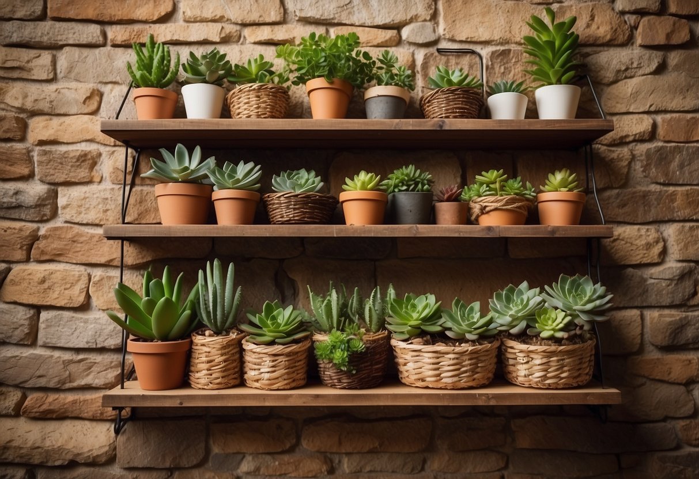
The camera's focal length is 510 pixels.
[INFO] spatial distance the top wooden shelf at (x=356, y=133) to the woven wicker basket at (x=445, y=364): 48 centimeters
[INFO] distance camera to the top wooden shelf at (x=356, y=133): 102 centimeters
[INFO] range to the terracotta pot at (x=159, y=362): 94 centimeters
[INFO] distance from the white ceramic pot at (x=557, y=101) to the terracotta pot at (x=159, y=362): 93 centimeters
